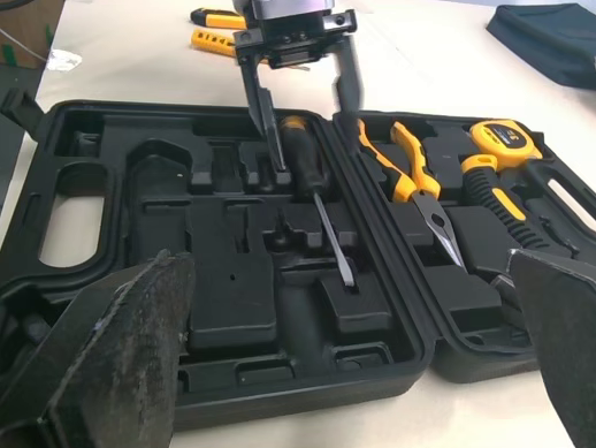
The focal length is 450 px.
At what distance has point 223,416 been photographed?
0.194 metres

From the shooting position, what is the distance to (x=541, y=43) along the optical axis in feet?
2.111

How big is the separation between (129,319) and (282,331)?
16.0 cm

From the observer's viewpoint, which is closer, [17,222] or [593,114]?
[17,222]

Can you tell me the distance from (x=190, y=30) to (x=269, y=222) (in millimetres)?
335

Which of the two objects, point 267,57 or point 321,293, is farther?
point 267,57

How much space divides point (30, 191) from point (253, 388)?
0.160m

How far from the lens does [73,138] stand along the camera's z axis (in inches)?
12.26

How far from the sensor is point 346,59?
0.289 m

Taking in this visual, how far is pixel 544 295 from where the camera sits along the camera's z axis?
0.083 m

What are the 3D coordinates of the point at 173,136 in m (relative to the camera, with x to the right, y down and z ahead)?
(-0.087, -0.061, 0.319)

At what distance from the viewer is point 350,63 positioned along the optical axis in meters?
0.291

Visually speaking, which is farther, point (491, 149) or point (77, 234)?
point (491, 149)

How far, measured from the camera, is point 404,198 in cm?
30.9

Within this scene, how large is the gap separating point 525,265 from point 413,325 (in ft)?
0.452

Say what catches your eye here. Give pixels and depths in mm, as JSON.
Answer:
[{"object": "screwdriver", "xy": [302, 165], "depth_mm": 309}]

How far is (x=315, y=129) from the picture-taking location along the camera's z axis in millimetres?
347

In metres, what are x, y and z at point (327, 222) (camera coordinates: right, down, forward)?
(0.017, -0.001, 0.274)
